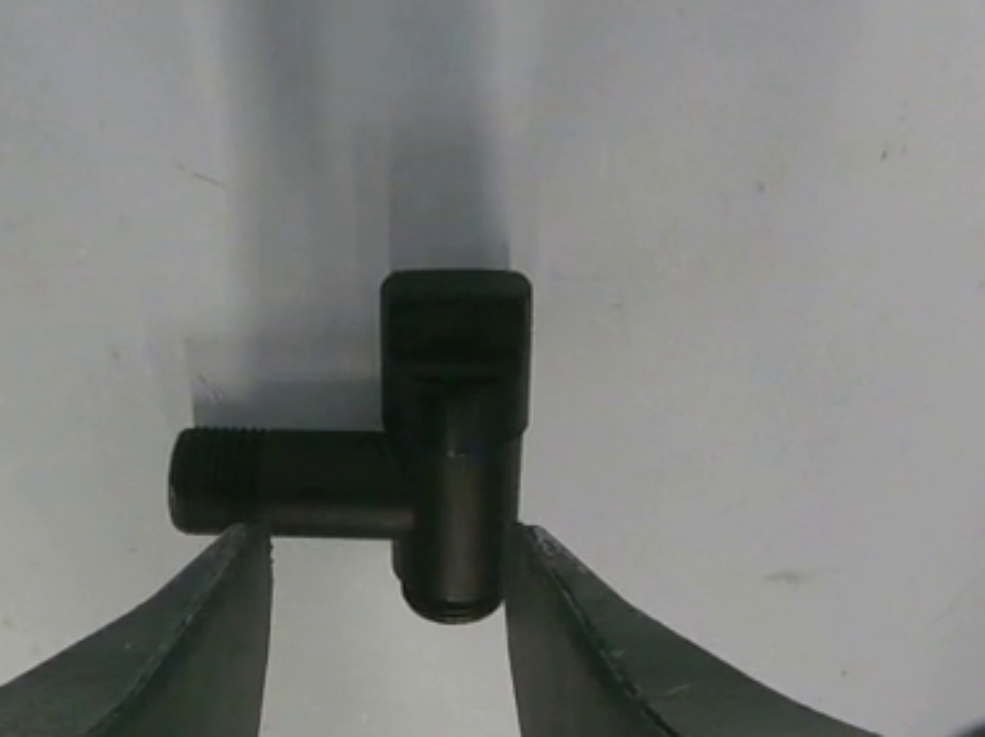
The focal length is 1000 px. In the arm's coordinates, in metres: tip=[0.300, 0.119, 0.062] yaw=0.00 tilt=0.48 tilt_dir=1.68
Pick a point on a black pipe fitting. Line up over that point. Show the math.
Black pipe fitting: pixel (424, 483)
Going straight down, the gripper lands at: (396, 474)
Gap right in the picture ≈ 0.005 m
Gap up in the picture ≈ -0.001 m
Picture right, in the arm's axes = (cos(yaw), sin(yaw)) = (cos(0.00), sin(0.00)) = (1.000, 0.000)
Picture up, in the arm's axes = (-sin(yaw), cos(yaw)) = (0.000, 1.000)
Move = gap right × picture right + gap up × picture up = 0.005 × (1.000, 0.000) + (-0.001) × (0.000, 1.000) = (0.005, -0.001) m
Goal = tip + move = (0.300, 0.119) + (0.005, -0.001) = (0.305, 0.118) m
Distance to move = √(0.005² + (-0.001)²) = 0.005 m
Lined up already (within 0.02 m)? 0.005 < 0.02, so yes
